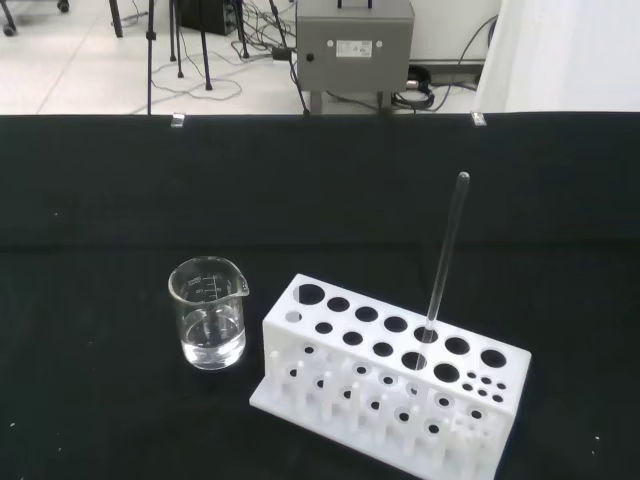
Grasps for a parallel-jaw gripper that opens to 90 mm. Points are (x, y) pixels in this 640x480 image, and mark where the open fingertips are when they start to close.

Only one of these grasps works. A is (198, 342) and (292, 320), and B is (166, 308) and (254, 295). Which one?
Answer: B

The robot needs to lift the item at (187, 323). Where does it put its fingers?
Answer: [[163, 309], [256, 294]]

